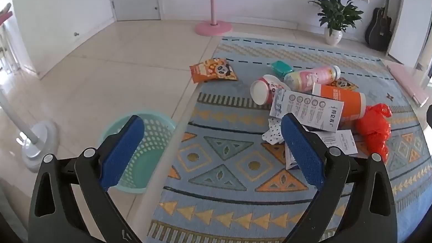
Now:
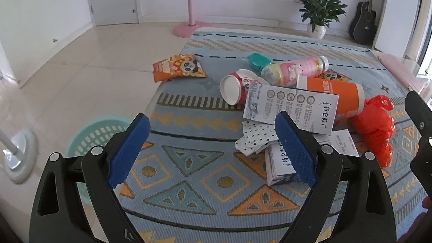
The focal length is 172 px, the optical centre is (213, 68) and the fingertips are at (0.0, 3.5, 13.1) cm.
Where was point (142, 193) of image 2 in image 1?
[187, 175]
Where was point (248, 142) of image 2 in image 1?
[273, 135]
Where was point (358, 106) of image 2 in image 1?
[360, 111]
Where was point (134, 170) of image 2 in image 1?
[181, 157]
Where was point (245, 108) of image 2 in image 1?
[271, 108]
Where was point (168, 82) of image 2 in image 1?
[204, 83]
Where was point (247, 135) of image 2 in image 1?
[272, 129]
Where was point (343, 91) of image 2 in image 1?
[348, 98]
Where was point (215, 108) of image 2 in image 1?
[246, 107]
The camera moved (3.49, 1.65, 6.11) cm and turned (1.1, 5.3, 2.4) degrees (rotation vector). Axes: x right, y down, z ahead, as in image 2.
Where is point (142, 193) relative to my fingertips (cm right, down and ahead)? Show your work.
Match in image 1: (187, 175)
Lens distortion: too large to triangulate
Estimated depth ≈ 15.6 cm
Right of the camera ≈ -8.8 cm
Down from the camera ≈ 15.4 cm
Offset = (right, down, depth) - fingertips = (-8.8, 15.4, 15.6) - (0.0, 3.5, 13.1) = (-8.8, 11.9, 2.5) cm
If I closed now, would that point be between the fingertips? no
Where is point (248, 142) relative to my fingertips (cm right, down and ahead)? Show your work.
Match in image 1: (273, 135)
Lens distortion: too large to triangulate
Estimated depth ≈ 20.0 cm
Right of the camera ≈ 4.4 cm
Down from the camera ≈ 9.4 cm
Offset = (right, down, depth) - fingertips = (4.4, 9.4, 20.0) - (0.0, 3.5, 13.1) = (4.4, 5.9, 6.9) cm
If I closed now, would that point be between the fingertips? no
